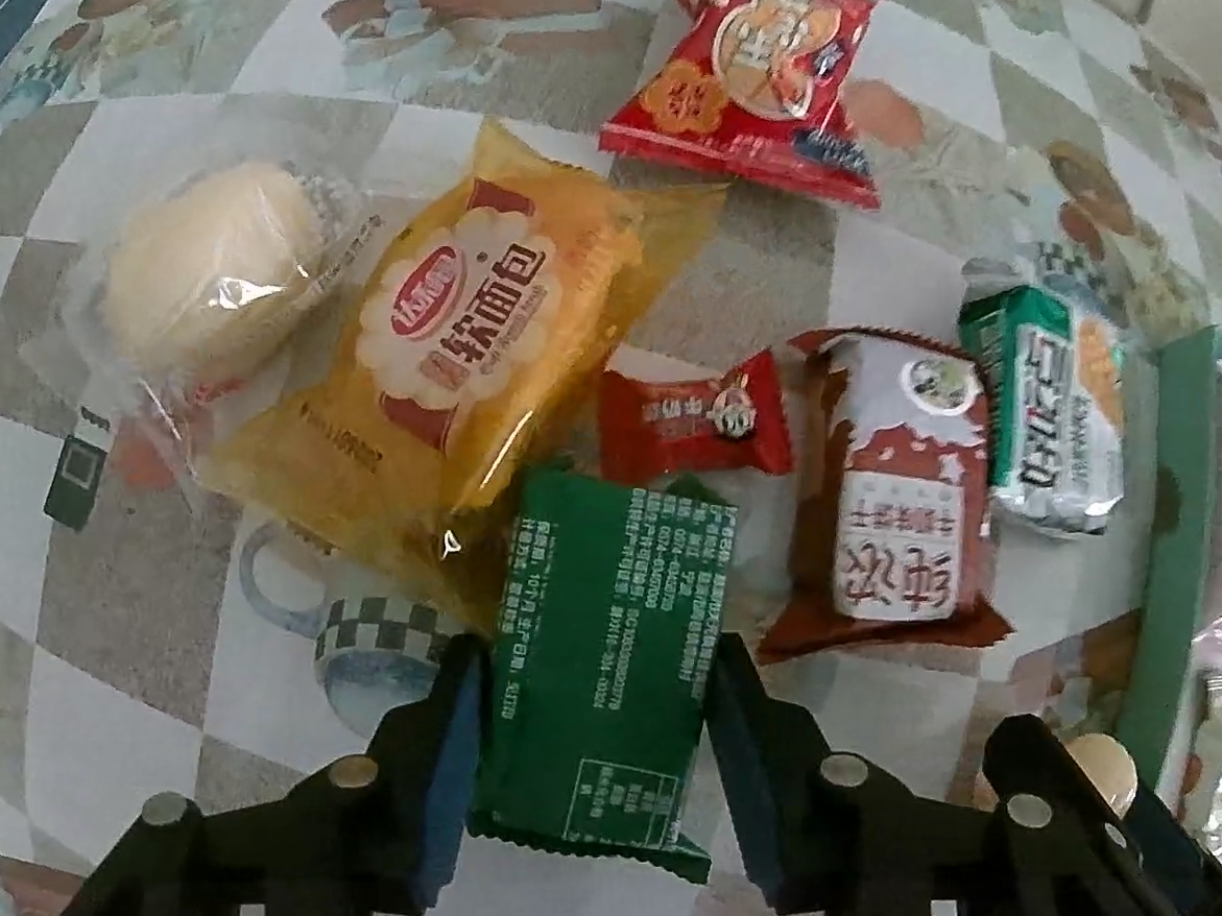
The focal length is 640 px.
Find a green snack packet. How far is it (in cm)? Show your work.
Pixel: (619, 573)
Edge pixels: (495, 657), (704, 687)
Size in pixels = √((704 − 495)² + (687 − 657)²) = 211 px
Actual size ≈ 3.6 cm
Depth = focal length × actual size / size in pixels = 640 × 3.6 / 211 = 10.9 cm
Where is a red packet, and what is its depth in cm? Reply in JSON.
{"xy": [746, 97], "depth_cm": 14.0}
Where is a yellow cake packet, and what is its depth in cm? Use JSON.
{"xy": [490, 314], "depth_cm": 11.7}
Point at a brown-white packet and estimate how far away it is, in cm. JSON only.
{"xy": [891, 511], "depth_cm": 12.7}
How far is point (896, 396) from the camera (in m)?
0.13
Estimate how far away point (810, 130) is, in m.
0.14
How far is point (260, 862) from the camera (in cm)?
6.2
